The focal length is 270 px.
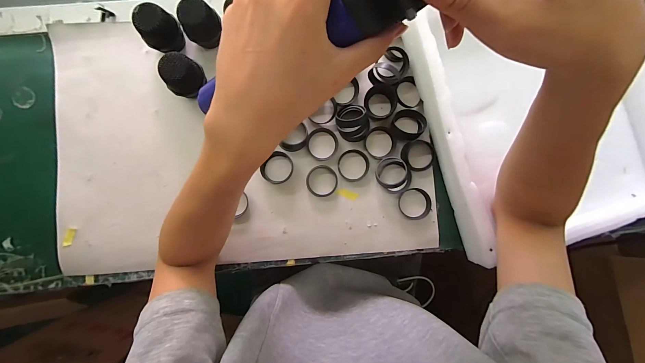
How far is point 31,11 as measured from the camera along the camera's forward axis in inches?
14.79

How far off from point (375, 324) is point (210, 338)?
21.9cm

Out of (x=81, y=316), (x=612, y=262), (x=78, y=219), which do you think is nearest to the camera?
(x=78, y=219)

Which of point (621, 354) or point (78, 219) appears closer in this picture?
point (78, 219)

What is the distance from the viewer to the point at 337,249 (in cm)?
38.3

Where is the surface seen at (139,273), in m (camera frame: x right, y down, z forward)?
(-0.255, 0.128, 0.380)

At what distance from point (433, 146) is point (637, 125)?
0.275 metres

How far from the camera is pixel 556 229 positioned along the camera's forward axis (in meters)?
0.299

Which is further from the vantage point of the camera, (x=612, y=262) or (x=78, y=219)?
(x=612, y=262)

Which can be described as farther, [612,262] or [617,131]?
[612,262]

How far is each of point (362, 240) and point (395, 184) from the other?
0.297 ft

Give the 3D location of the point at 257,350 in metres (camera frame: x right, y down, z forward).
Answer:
(-0.071, 0.185, 0.299)

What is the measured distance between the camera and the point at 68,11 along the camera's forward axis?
0.378 m

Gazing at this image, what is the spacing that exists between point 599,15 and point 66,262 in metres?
0.575

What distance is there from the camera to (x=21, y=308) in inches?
33.79

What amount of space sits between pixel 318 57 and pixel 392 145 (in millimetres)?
253

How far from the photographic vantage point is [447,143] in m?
0.343

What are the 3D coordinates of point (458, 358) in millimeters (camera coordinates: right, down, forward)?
(136, 178, 274)

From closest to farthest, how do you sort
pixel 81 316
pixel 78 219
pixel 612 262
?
pixel 78 219 → pixel 612 262 → pixel 81 316

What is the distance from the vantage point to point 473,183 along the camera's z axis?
13.67 inches

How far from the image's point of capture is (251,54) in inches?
6.10

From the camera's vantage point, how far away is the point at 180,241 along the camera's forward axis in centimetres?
26.7

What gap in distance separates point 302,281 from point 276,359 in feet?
0.383
